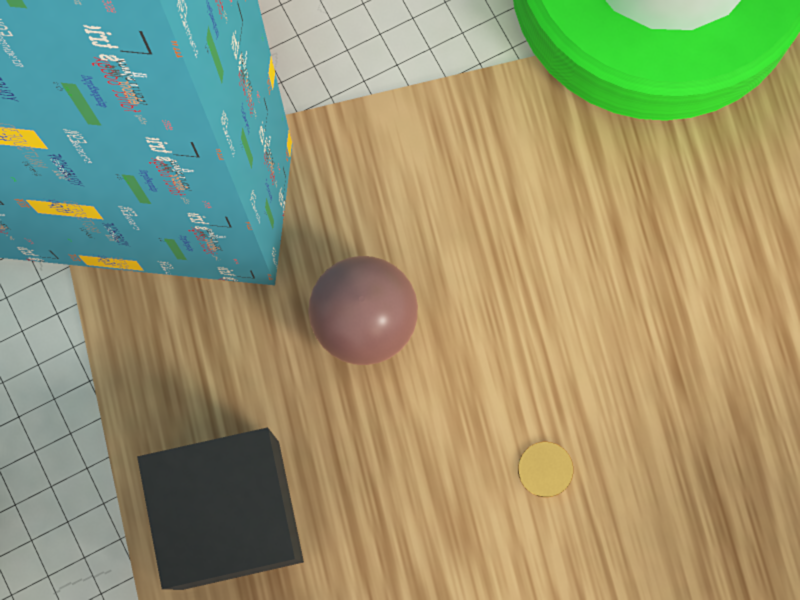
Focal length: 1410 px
is the camera less than 70 cm away from the ball at (363, 310)
Reply YES or NO.
=> YES.
Please tell me the depth of the block at (219, 510) as seen from the camera. Measure in centimetres. Roughly is fine.
=> The block at (219, 510) is at a depth of 47 cm.
In this photo, does the coin at (545, 469) lie less than 90 cm from the point the shot was taken from? Reply YES or NO.
=> YES.
How far is the coin at (545, 469) from the block at (219, 510), in centimetres? Roughly is fine.
=> Measured point to point, the coin at (545, 469) and the block at (219, 510) are 12 cm apart.
